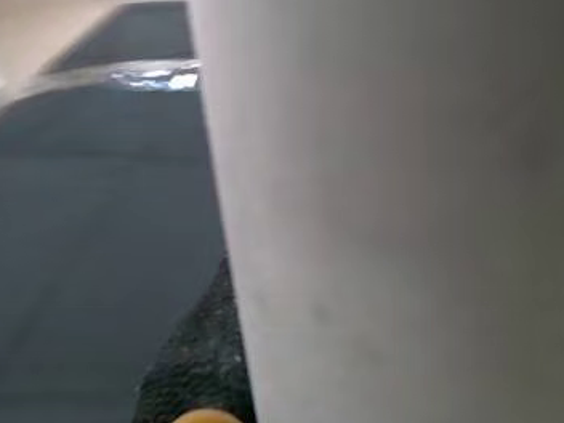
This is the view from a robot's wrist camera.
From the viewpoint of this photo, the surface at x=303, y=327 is 2.3 in away.
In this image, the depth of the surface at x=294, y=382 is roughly 2.5 in.
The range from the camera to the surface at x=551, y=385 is 2.0 in.
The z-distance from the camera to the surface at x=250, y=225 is 2.3 in.
